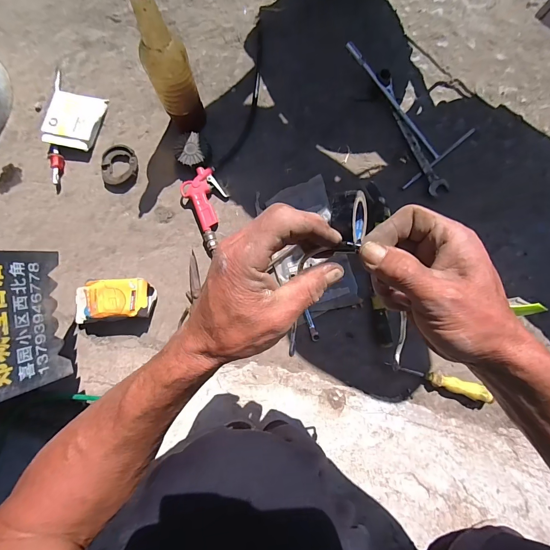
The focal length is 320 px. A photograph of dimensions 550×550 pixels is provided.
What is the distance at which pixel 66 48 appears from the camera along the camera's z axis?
744mm

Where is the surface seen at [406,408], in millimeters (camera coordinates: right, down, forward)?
(242, 247, 581)

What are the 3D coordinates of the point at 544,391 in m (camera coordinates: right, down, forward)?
(0.174, 0.075, 0.204)

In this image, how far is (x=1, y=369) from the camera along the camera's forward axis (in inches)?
16.76

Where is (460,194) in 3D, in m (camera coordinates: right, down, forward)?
(0.359, -0.156, 0.610)

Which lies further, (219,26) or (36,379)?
(219,26)

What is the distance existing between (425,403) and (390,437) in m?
0.09

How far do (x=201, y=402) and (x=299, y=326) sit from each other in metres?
0.23

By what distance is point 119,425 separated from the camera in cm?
24.8

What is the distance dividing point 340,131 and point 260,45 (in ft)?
0.88

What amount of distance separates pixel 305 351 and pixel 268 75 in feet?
1.93

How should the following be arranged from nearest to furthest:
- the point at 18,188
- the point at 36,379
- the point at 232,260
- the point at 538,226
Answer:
1. the point at 232,260
2. the point at 36,379
3. the point at 538,226
4. the point at 18,188

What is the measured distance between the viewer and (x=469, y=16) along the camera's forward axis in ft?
2.19

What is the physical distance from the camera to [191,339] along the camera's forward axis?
0.23 meters

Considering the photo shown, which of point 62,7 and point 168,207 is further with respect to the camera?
point 62,7

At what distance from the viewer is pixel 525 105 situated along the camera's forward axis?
0.65m

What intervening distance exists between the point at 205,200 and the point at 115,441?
0.48m

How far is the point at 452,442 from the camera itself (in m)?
0.56

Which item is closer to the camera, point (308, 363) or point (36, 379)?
point (36, 379)

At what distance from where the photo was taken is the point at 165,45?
0.50 meters

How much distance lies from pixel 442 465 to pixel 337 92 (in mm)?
741

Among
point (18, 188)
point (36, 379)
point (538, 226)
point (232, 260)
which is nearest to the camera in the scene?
point (232, 260)

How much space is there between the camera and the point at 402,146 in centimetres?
64.3
